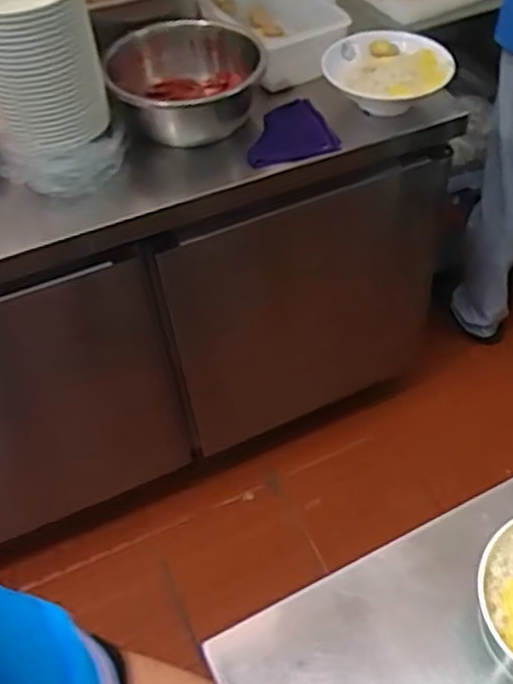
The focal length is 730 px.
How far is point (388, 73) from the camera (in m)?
1.13
